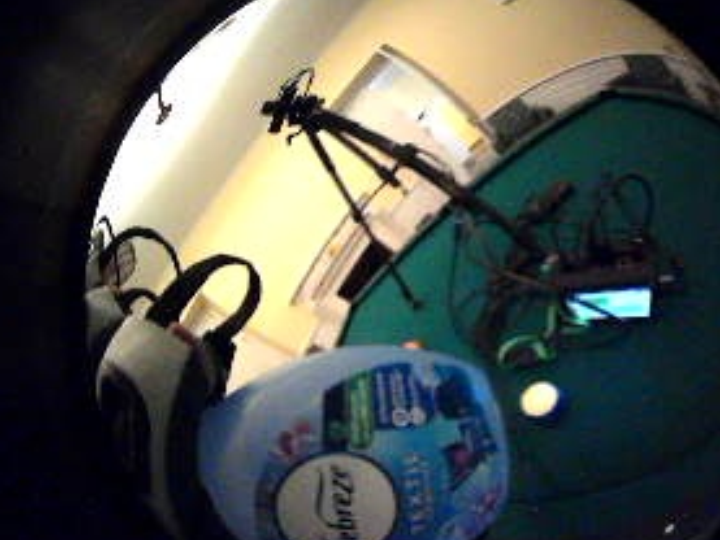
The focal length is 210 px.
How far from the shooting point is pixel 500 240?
0.497 metres

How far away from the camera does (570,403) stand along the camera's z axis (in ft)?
0.438

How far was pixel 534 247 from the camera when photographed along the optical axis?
31.6 centimetres

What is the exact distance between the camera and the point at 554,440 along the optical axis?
0.386 feet

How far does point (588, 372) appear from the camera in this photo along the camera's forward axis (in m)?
0.133

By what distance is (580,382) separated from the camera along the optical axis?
5.36 inches

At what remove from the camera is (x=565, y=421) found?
122 mm

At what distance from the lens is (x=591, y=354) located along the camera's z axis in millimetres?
142

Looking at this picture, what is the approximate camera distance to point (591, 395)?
0.364 ft
